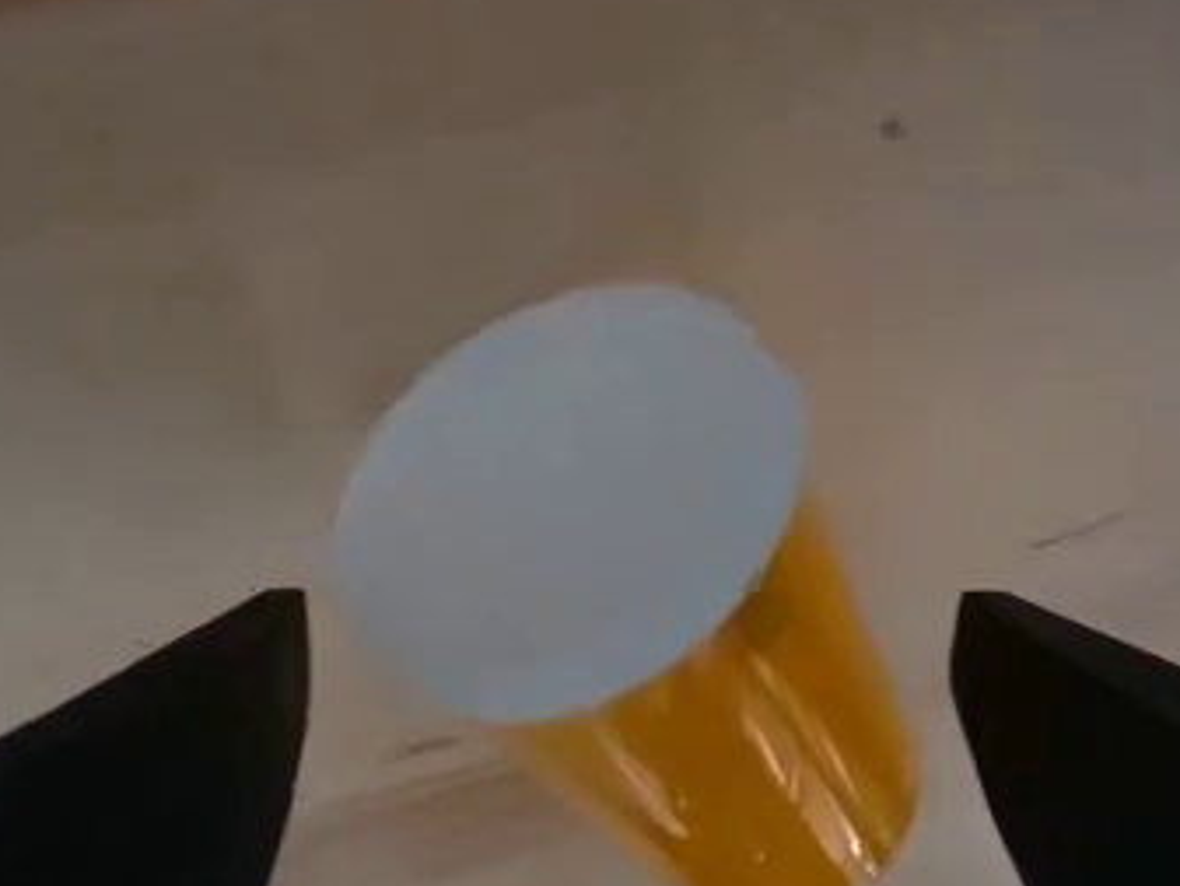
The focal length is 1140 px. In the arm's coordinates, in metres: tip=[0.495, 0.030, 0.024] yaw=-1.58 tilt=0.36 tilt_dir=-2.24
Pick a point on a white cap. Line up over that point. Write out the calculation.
White cap: pixel (572, 495)
Where the gripper would land: (647, 646)
Offset right in the image ~ -0.007 m
Offset up in the image ~ 0.018 m
Image right, in the arm's axes = (cos(yaw), sin(yaw)) = (cos(-1.58), sin(-1.58)) = (-0.009, -1.000)
Image up, in the arm's axes = (-sin(yaw), cos(yaw)) = (1.000, -0.009)
Move = offset right * image right + offset up * image up = -0.007 * (-0.009, -1.000) + 0.018 * (1.000, -0.009) = (0.018, 0.007) m
New position = tip + move = (0.495, 0.030) + (0.018, 0.007) = (0.513, 0.037) m
Length of the move = sqrt(0.018**2 + 0.007**2) = 0.019 m
Lined up already (within 0.02 m)? 0.019 < 0.02, so yes
